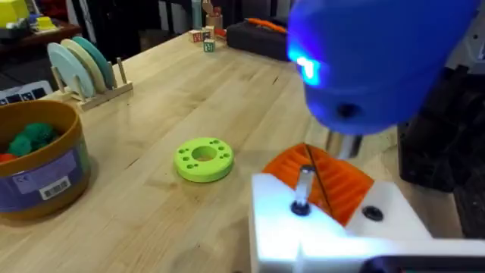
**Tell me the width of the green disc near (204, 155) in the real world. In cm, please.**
8.5 centimeters

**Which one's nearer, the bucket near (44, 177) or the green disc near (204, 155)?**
Pretty sure it's the bucket.

